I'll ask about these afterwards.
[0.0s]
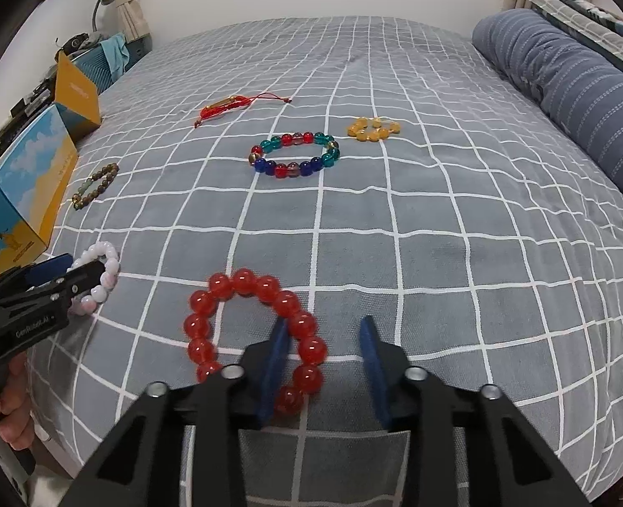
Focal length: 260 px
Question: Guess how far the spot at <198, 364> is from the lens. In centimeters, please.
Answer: 11.0 cm.

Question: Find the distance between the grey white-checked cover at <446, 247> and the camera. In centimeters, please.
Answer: 14.3 cm.

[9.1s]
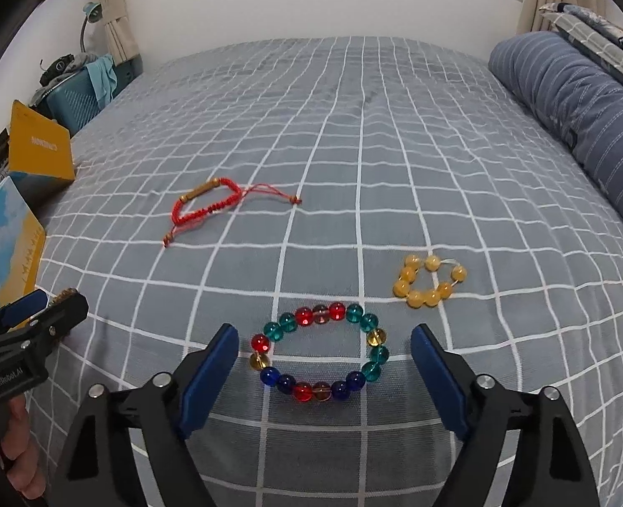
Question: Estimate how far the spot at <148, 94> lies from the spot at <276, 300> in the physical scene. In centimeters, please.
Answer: 95.3 cm.

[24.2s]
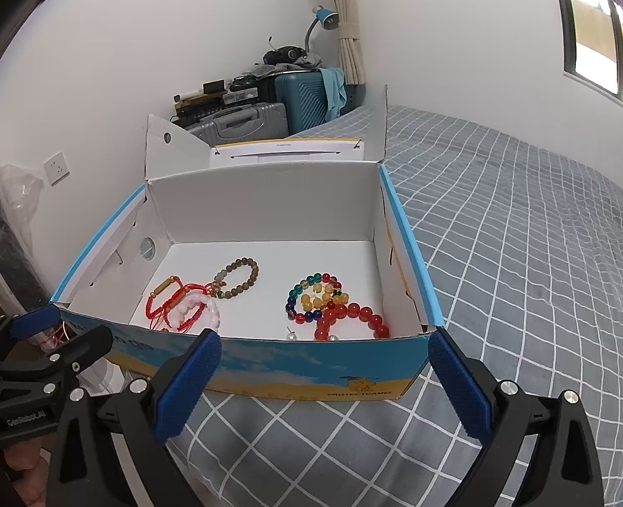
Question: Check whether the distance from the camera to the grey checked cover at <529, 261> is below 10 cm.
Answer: No.

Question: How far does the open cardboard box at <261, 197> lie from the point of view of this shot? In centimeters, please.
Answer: 32.9 cm.

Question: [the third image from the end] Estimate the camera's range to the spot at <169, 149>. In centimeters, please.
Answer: 22.4 cm.

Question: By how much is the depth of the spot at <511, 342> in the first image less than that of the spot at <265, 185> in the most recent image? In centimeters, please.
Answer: 21.3 cm.

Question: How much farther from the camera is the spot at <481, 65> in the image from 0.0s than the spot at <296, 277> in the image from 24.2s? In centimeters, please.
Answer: 19.8 cm.

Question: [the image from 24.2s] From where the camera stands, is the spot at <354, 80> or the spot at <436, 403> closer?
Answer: The spot at <436, 403>.

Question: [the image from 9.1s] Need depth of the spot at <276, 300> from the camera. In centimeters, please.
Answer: 14.7 cm.

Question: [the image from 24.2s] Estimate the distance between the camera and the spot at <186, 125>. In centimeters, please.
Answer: 73.2 cm.

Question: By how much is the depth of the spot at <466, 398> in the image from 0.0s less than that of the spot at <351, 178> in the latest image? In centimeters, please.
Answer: 24.0 cm.

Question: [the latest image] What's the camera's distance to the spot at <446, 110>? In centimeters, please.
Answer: 92.8 cm.

